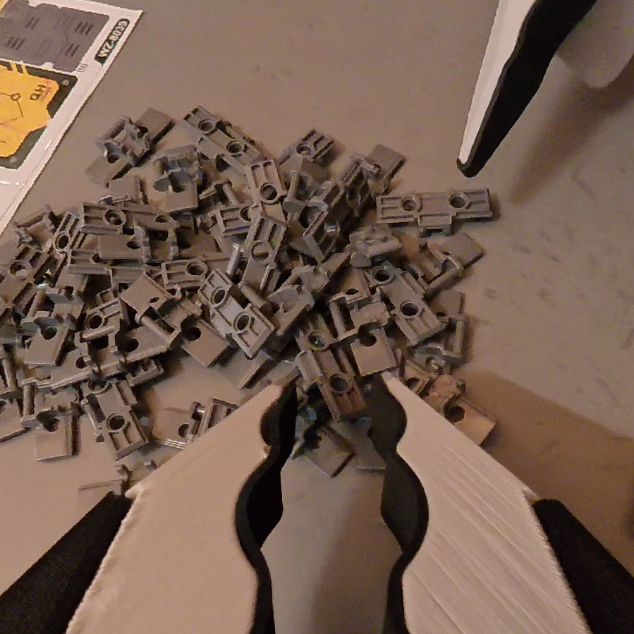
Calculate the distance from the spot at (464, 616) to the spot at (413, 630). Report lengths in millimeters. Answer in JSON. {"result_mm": 7}
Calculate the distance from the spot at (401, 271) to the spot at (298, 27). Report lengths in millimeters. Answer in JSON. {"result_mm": 130}
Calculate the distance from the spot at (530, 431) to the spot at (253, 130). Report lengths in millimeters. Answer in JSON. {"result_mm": 155}
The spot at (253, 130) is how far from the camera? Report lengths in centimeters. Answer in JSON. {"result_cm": 24.1}
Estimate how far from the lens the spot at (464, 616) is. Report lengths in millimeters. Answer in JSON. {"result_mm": 68}
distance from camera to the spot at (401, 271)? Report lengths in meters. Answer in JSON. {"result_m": 0.194}
